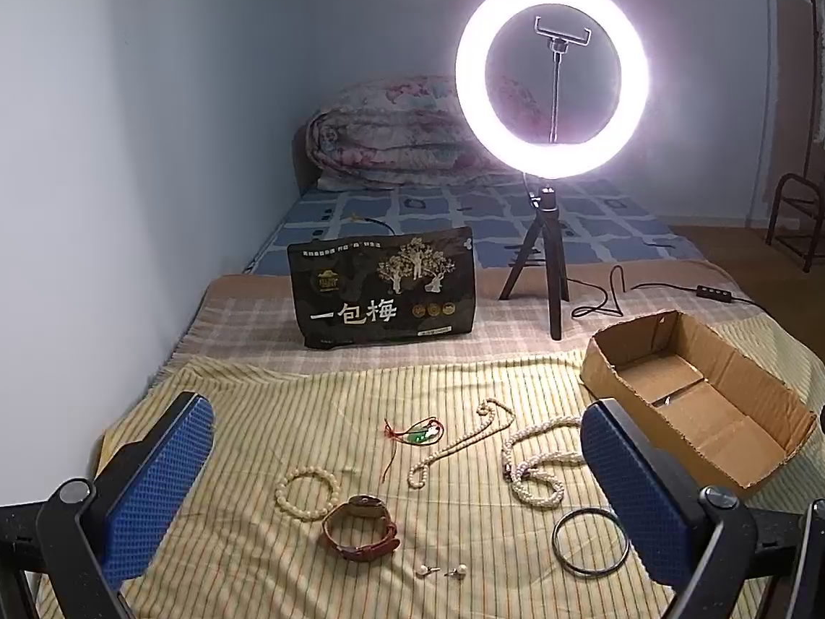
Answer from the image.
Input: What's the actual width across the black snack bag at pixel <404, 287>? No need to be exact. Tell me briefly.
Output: Close to 139mm.
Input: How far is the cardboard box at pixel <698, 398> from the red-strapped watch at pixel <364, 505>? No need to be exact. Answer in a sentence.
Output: My estimate is 400mm.
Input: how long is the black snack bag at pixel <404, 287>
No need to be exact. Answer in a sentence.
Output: It's 235mm long.
